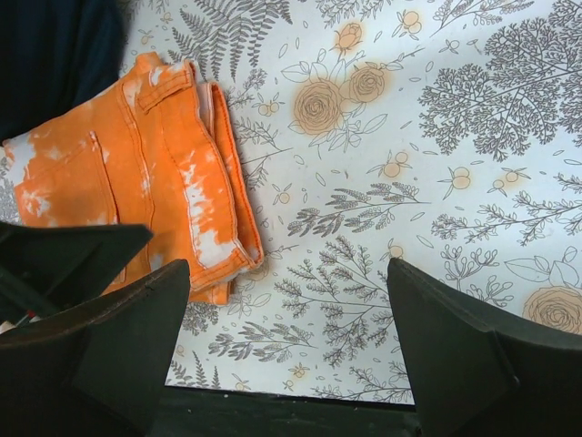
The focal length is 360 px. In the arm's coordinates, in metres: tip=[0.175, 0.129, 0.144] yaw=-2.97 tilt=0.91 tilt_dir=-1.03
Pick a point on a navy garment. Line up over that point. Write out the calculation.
Navy garment: at (61, 45)
Spot straight below the gripper: (365, 240)
Offset right in the picture ≈ -0.256 m
Offset up in the picture ≈ 0.167 m
Picture right, in the arm's axes = (cos(yaw), sin(yaw)) = (cos(-2.97), sin(-2.97)) = (-0.985, -0.171)
Picture up, in the arm's axes = (-sin(yaw), cos(yaw)) = (0.171, -0.985)
Move = offset right × picture right + offset up × picture up = -0.256 × (-0.985, -0.171) + 0.167 × (0.171, -0.985) = (0.281, -0.121) m
Goal = tip + move = (0.175, 0.129) + (0.281, -0.121) = (0.456, 0.008) m
Length of the move = √(0.281² + (-0.121)²) = 0.306 m
Lined up already (within 0.02 m)? 0.306 ≥ 0.02, so no
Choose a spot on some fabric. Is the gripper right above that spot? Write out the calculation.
Fabric: at (132, 157)
Spot straight below the gripper: (365, 240)
Offset right in the picture ≈ -0.208 m
Offset up in the picture ≈ 0.071 m
Picture right, in the arm's axes = (cos(yaw), sin(yaw)) = (cos(-2.97), sin(-2.97)) = (-0.985, -0.171)
Picture up, in the arm's axes = (-sin(yaw), cos(yaw)) = (0.171, -0.985)
Move = offset right × picture right + offset up × picture up = -0.208 × (-0.985, -0.171) + 0.071 × (0.171, -0.985) = (0.217, -0.034) m
Goal = tip + move = (0.175, 0.129) + (0.217, -0.034) = (0.392, 0.095) m
Length of the move = √(0.217² + (-0.034)²) = 0.220 m
Lined up (within 0.02 m)? 0.220 ≥ 0.02, so no
